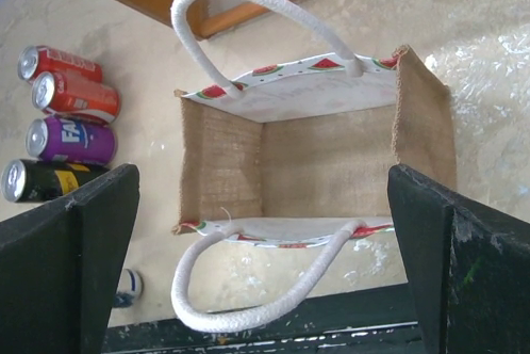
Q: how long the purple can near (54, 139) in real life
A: Around 4.8 in
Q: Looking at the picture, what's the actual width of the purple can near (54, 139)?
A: Around 2.3 in
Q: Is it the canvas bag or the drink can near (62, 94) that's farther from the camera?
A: The drink can
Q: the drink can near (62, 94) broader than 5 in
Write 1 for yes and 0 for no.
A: 0
